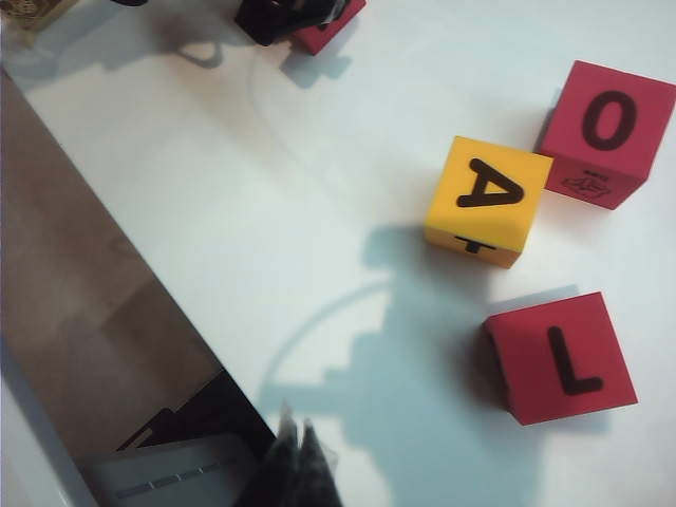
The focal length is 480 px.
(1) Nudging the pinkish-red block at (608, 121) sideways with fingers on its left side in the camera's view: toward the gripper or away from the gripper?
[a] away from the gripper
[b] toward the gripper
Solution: a
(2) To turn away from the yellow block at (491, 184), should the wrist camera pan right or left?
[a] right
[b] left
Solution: b
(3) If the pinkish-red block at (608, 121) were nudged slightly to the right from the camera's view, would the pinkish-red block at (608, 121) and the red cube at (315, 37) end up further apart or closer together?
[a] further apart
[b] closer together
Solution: a
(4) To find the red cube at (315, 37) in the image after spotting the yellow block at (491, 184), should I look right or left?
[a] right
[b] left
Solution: b
